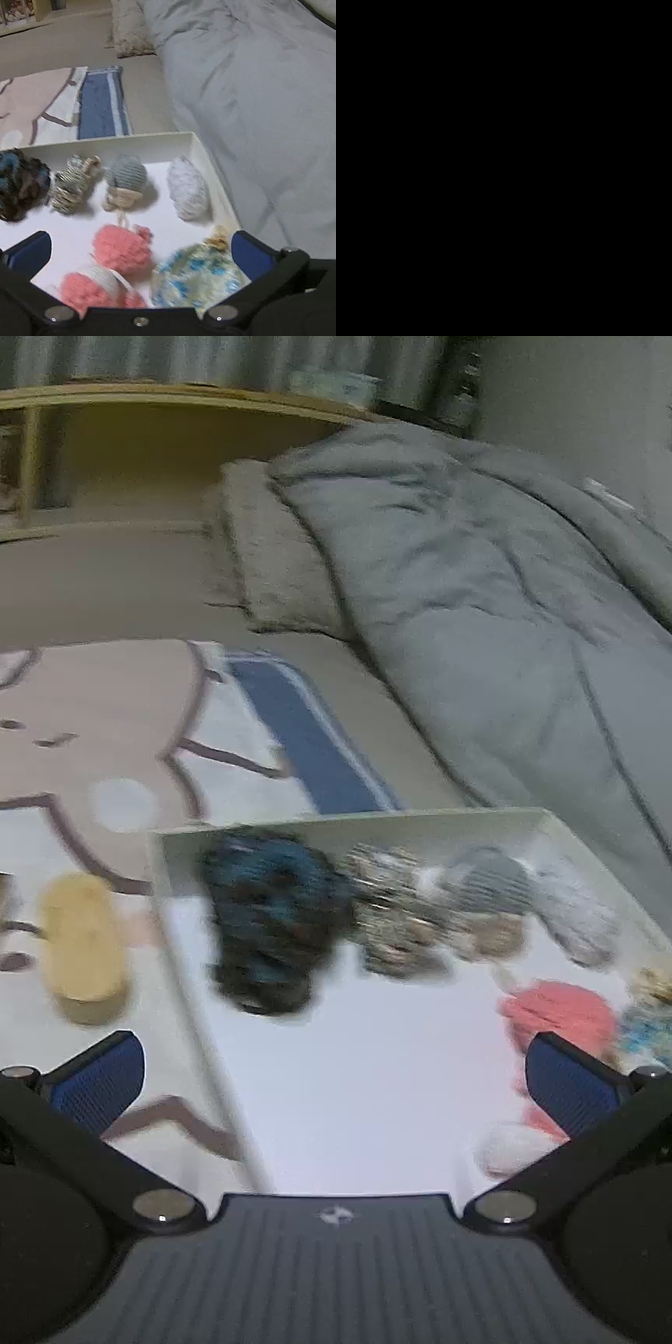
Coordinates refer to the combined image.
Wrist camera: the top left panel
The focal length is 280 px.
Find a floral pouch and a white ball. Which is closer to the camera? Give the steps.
Floral pouch: pixel (194, 275), depth ~ 25.2 cm
White ball: pixel (188, 189), depth ~ 31.7 cm
Comparison: 25.2 < 31.7
Closer: floral pouch
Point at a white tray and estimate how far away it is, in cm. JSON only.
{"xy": [217, 174], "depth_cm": 35.1}
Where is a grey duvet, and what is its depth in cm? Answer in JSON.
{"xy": [288, 92], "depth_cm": 28.3}
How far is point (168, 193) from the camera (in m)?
0.365
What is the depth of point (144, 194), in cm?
36.4
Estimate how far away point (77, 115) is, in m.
0.489
